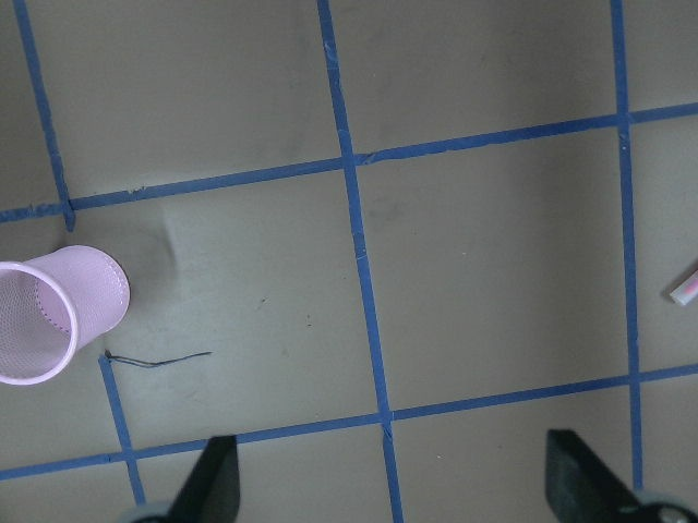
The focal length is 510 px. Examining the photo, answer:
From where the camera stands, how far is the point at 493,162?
43.5cm

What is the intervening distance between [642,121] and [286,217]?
1.036ft

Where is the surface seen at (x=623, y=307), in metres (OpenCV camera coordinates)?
(0.249, 0.040, 0.462)

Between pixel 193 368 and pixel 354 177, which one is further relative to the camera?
pixel 193 368

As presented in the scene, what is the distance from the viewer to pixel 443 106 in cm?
42.5

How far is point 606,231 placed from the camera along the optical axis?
448 millimetres

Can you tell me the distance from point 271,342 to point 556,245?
27.0 centimetres

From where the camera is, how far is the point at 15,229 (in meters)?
0.438

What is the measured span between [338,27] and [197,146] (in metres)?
0.152

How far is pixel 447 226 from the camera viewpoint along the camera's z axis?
44.4 centimetres

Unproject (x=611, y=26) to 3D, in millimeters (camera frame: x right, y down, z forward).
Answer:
(214, -195, 415)

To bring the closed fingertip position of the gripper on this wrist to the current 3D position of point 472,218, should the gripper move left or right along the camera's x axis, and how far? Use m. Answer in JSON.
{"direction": "right", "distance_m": 0.095}

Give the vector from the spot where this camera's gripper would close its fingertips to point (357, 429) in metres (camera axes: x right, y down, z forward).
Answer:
(-0.006, 0.100, 0.320)

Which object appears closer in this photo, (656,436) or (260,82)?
(260,82)

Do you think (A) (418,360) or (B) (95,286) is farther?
(A) (418,360)

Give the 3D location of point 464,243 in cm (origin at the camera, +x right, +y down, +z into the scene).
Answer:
(10.0, -1.8, 44.8)

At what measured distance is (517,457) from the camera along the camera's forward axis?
490 mm

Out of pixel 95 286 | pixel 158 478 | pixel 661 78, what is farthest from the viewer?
pixel 158 478

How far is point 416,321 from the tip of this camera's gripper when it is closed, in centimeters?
30.4

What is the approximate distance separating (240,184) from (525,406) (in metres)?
0.333

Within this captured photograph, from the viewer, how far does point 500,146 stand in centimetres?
43.2

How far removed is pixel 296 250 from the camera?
1.463 ft

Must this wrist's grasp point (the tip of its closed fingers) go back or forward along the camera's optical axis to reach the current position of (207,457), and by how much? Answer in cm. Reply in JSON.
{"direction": "back", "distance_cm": 2.9}

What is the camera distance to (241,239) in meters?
0.443

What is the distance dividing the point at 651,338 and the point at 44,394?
1.851 feet

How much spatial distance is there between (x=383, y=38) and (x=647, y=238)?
0.289 metres

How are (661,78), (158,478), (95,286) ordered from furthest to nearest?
1. (158,478)
2. (661,78)
3. (95,286)
